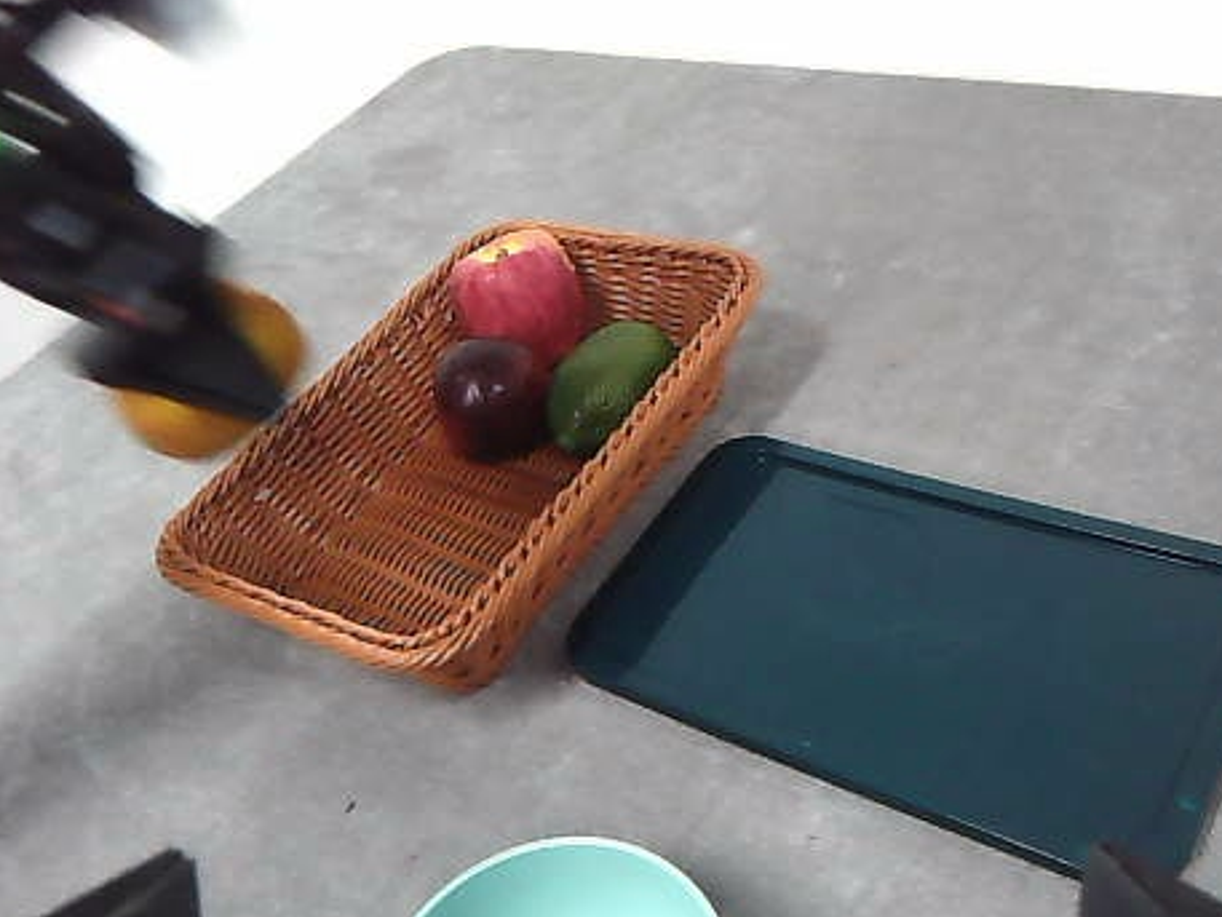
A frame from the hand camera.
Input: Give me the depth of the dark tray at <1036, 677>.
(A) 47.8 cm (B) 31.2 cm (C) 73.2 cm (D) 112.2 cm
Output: A
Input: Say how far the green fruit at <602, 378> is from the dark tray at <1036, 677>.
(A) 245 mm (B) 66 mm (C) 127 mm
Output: A
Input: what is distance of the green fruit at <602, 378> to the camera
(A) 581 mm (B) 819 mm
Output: A
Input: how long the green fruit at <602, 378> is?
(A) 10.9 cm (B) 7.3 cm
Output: B
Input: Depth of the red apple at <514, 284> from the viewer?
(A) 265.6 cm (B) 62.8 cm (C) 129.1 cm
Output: B
